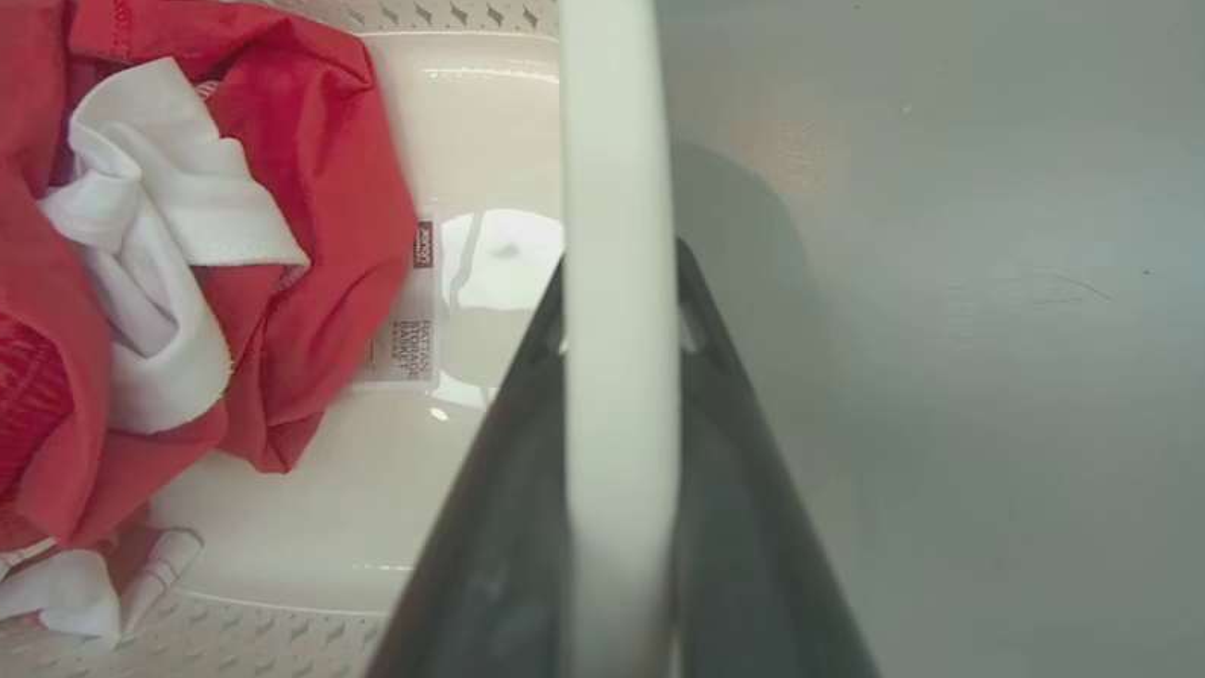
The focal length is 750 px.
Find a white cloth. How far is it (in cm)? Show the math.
Pixel: (160, 209)
Opposite edges: (124, 72), (223, 388)
Apparent size = √((223 - 124)² + (388 - 72)²) = 331 px
Real size ≈ 8.4 cm
Distance from the camera = focal length · real size / apparent size = 750 · 8.4 / 331 = 19.0 cm
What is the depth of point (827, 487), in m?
0.21
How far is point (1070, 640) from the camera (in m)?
0.19
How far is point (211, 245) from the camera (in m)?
0.19
